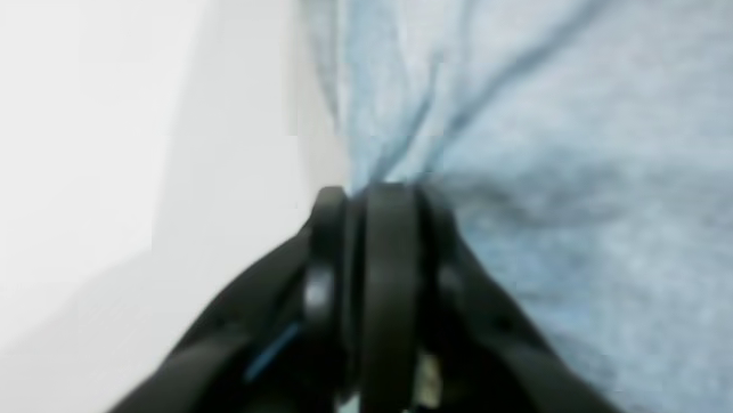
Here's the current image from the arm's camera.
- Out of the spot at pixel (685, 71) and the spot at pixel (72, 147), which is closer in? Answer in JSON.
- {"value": "spot at pixel (72, 147)"}
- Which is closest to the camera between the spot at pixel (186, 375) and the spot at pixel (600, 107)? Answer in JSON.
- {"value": "spot at pixel (186, 375)"}
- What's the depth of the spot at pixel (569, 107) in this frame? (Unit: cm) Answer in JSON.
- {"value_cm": 16.0}
